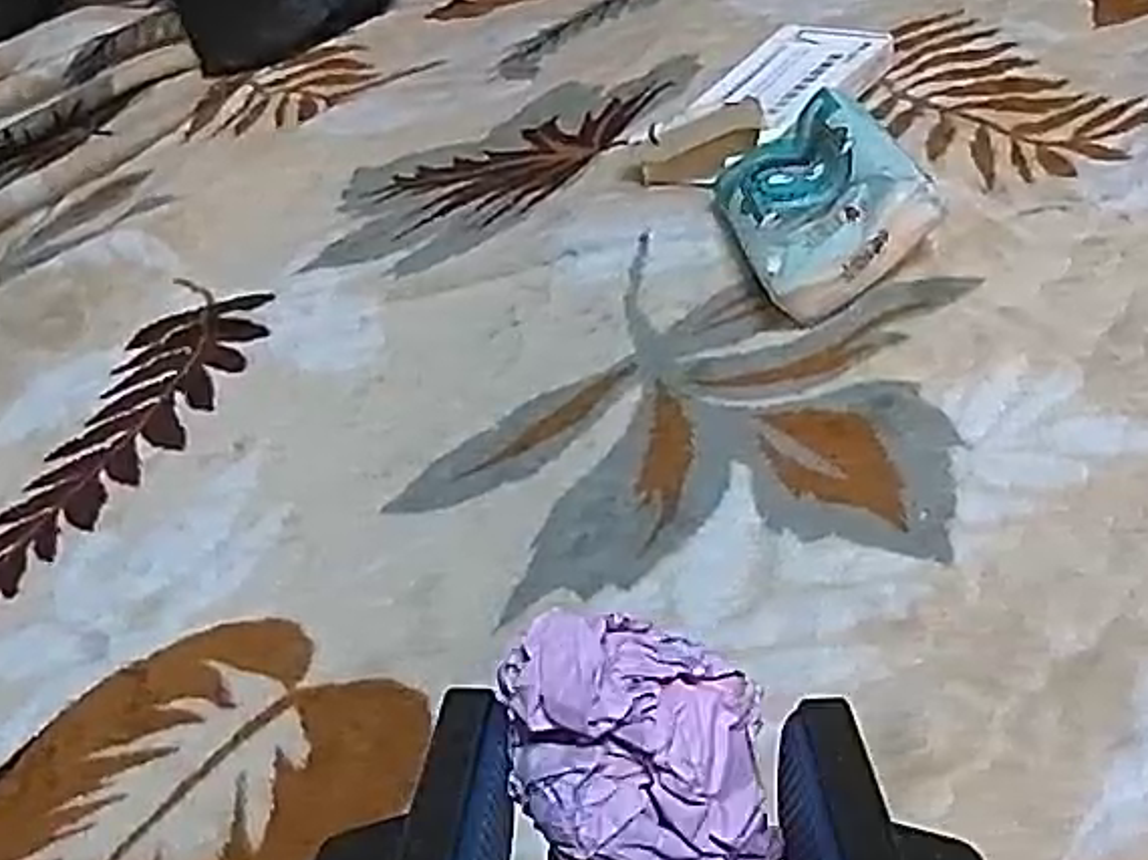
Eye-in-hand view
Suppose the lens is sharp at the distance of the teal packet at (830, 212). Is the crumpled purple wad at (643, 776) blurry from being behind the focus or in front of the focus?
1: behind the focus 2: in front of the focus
2: in front of the focus

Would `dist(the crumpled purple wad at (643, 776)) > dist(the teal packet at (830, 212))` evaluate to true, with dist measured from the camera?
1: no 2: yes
1: no

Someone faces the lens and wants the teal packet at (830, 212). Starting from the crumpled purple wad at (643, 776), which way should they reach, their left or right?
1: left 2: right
1: left

